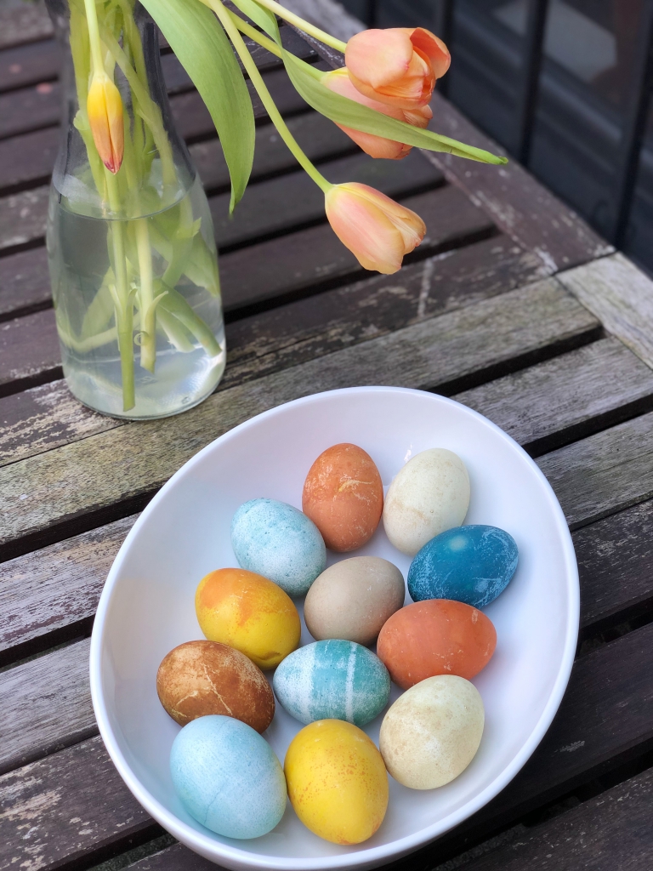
From one end to the other, the orange dyed egg located at (x=435, y=641) is roughly 57 millimeters.
The breadth of the dyed easter egg located at (x=337, y=782) is about 44 millimeters.
The orange dyed egg located at (x=435, y=641) measures 35 millimeters across.
Edge to edge, the teal striped egg located at (x=332, y=683) spans 36 millimeters.
From where the picture was taken, the orange dyed egg located at (x=435, y=641) is about 622 millimeters away.
The span of the teal striped egg located at (x=332, y=683) along its longest direction is 54 millimeters.
Width-wise, the brown marbled egg located at (x=213, y=685) comes in at 34 millimeters.
The breadth of the pale speckled blue egg located at (x=228, y=777) is about 45 millimeters.
